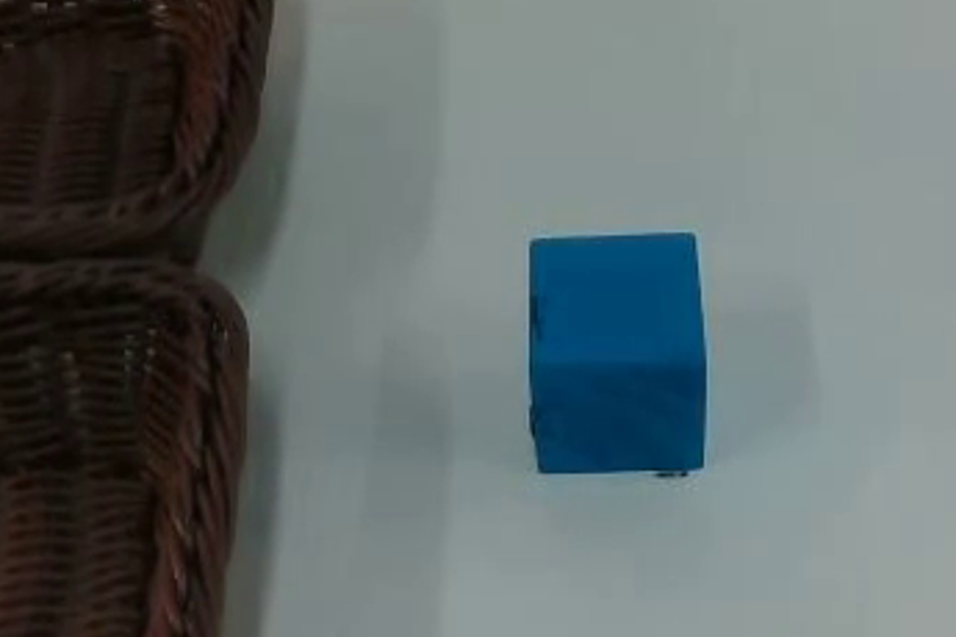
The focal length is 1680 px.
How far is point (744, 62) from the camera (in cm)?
60.4
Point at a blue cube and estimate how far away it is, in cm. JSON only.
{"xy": [613, 350], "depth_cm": 45.3}
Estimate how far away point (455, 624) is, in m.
0.456
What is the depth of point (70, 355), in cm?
46.9
